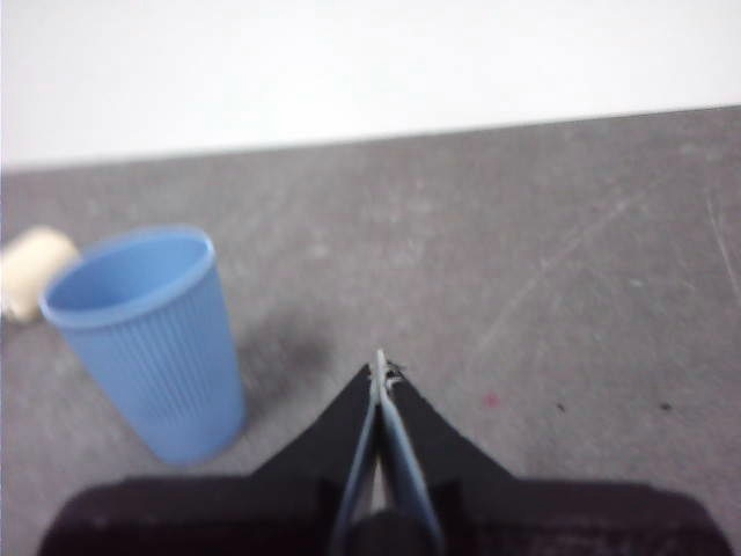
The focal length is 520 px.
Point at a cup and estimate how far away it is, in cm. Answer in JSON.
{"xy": [152, 336], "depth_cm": 23.5}
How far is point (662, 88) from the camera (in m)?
0.627
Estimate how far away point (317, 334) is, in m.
0.370
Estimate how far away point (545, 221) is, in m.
0.461
